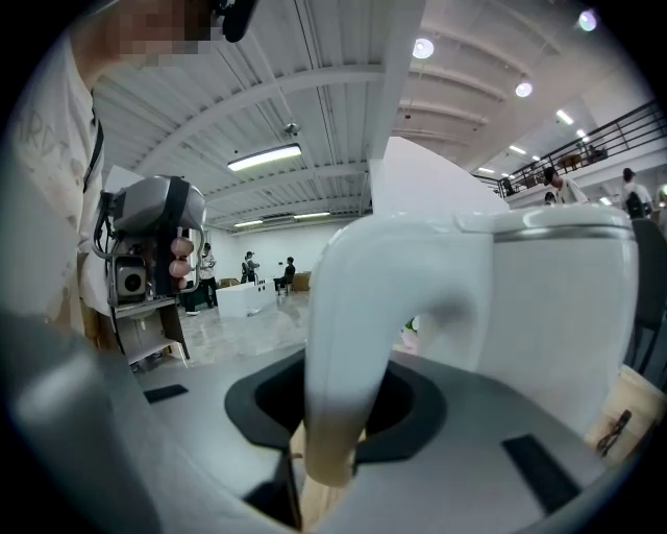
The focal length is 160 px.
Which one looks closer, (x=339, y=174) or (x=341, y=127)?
(x=341, y=127)

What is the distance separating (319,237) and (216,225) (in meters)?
4.002

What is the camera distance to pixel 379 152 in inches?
84.14

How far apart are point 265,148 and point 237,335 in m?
3.058

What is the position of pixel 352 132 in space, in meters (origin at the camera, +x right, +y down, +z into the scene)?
(0.242, -2.016, 1.939)

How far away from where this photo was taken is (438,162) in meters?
2.719

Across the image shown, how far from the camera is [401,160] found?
8.606 ft

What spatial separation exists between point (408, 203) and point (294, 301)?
359.4 centimetres

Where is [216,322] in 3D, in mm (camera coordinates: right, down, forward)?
(-2450, 1133, 2652)

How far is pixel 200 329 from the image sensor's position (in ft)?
7.511

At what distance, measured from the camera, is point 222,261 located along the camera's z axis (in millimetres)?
5219

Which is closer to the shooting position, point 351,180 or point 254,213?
point 351,180

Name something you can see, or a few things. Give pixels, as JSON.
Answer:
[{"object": "curved handle", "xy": [343, 335]}]

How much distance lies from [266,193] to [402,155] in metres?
3.370

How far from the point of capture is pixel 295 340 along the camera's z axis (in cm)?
207.6

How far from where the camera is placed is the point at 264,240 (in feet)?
17.755

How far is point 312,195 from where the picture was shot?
419.7cm

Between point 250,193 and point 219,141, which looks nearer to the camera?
point 219,141
